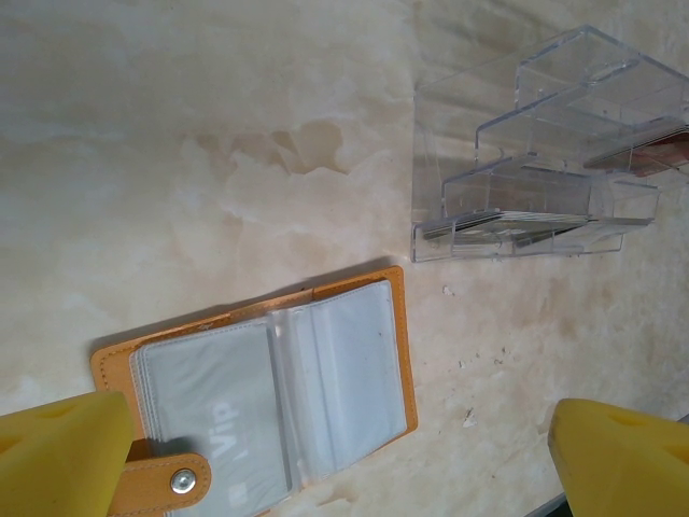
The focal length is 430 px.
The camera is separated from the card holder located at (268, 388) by 19.9cm.
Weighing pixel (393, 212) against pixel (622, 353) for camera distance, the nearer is pixel (393, 212).
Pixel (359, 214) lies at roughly 23.2cm from the camera.
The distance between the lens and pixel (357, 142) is 22.8cm.
